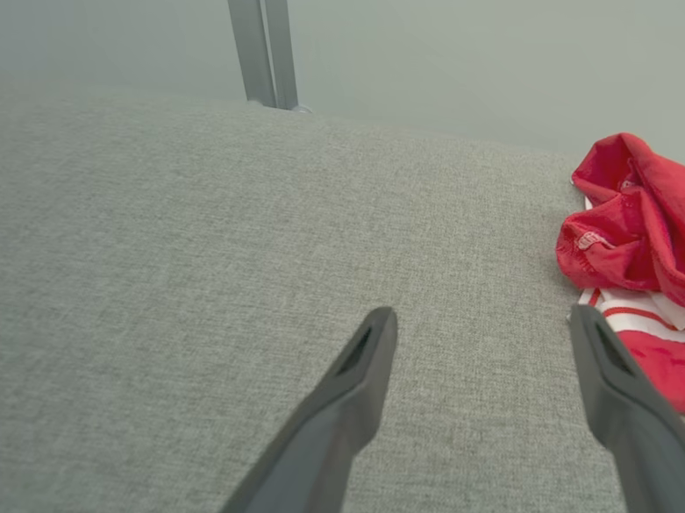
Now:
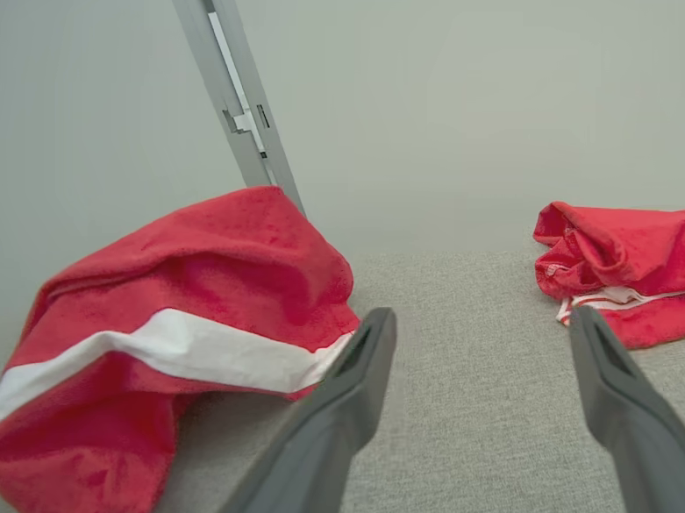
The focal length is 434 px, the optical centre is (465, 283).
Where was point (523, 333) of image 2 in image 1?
[509, 325]
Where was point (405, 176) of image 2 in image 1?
[428, 44]
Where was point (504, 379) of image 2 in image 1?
[456, 401]
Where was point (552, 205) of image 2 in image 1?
[620, 138]
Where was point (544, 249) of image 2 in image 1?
[580, 201]
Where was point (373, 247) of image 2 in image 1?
[365, 122]
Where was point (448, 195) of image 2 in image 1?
[473, 87]
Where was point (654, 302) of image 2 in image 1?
out of view
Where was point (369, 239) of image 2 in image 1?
[363, 111]
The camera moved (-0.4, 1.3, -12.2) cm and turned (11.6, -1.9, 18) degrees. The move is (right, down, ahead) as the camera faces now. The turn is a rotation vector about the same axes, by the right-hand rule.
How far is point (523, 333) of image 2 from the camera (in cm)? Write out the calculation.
Match in image 1: (509, 325)
Lens distortion: small
With the camera's turn undone = (509, 325) rotated by (-11.6, 1.9, -18) degrees = (551, 397)
Shift in y = 397 - 333 = 64 px
Pixels from centre = 397 - 283 = 114 px
Depth = (focal length · move down - pixels from centre · move ahead) / shift = (434 · 1.3 - 114 · (-12.2)) / 64 = (564.2 - (-1390.8)) / 64 = 1955 / 64 = 30.5 cm
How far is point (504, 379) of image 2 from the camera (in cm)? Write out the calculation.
Match in image 1: (456, 401)
Lens distortion: small
With the camera's turn undone = (456, 401) rotated by (-11.6, 1.9, -18) degrees = (524, 495)
Shift in y = 495 - 379 = 116 px
Pixels from centre = 495 - 283 = 212 px
Depth = (focal length · move down - pixels from centre · move ahead) / shift = (434 · 1.3 - 212 · (-12.2)) / 116 = (564.2 - (-2586.4)) / 116 = 3150.6 / 116 = 27.2 cm
